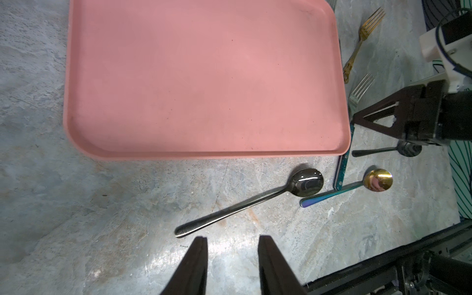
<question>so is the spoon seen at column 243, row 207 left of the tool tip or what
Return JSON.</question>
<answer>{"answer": false}</answer>
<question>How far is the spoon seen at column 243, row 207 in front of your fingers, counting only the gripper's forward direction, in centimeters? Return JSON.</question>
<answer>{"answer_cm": 8.7}</answer>
